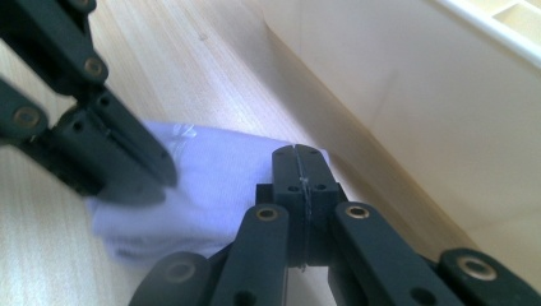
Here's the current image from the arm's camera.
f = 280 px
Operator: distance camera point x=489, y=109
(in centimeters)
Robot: 7.3 centimeters
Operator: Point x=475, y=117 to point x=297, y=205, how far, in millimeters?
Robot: 58 millimeters
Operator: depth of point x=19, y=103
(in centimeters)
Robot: 7.0 centimeters
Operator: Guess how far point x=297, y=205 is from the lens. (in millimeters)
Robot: 64 millimeters
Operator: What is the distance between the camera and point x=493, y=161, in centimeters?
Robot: 8.1 centimeters
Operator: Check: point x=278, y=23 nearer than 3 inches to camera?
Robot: no
